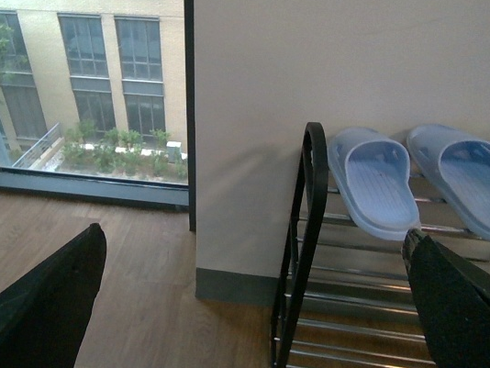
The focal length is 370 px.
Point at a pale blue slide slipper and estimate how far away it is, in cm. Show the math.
Location: (368, 163)
Endpoints: (339, 190), (407, 179)
Apparent size = sqrt((407 - 339)**2 + (190 - 179)**2) = 69 px
True size ~ 9.1 cm
Distance from the camera = focal length * true size / apparent size = 370 * 9.1 / 69 = 48.8 cm
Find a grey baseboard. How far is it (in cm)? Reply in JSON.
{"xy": [215, 284], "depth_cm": 82.3}
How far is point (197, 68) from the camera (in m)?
0.566
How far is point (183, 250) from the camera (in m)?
1.102
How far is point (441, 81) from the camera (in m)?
0.515
